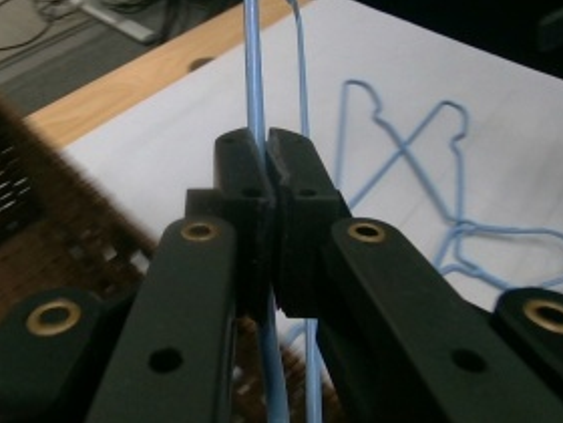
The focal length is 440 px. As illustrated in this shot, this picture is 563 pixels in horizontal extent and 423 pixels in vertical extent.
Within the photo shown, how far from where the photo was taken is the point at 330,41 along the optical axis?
57.9cm

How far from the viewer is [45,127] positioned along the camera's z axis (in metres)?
0.460

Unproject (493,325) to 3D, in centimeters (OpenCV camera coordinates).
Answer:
(3.2, 1.7, 7.0)

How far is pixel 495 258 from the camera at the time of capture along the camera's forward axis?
15.08 inches

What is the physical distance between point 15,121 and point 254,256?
0.256 m

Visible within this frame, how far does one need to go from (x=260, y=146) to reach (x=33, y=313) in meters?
0.075

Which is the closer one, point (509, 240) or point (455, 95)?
point (509, 240)

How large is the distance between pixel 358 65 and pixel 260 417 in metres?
0.435

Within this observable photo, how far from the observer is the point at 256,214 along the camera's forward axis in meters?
0.089

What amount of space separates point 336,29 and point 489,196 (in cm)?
31.1

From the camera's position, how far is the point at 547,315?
70mm

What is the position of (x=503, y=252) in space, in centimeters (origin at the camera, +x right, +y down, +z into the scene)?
(18.4, 3.4, 38.8)

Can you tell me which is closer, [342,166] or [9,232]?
[9,232]

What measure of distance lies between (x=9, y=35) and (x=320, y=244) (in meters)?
2.144

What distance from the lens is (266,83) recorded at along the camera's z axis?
1.673 feet

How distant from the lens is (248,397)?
0.799 ft

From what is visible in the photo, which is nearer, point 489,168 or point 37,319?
point 37,319

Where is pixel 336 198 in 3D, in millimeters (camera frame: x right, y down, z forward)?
(11, -3, 89)

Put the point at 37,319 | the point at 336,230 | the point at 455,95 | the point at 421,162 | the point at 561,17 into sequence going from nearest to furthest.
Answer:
the point at 37,319 → the point at 336,230 → the point at 561,17 → the point at 421,162 → the point at 455,95

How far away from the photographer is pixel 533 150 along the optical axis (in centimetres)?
47.3

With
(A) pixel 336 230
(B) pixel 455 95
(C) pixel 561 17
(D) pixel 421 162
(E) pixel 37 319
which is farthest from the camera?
(B) pixel 455 95

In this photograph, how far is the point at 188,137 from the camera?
44.0cm

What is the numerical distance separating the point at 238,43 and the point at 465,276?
421 mm
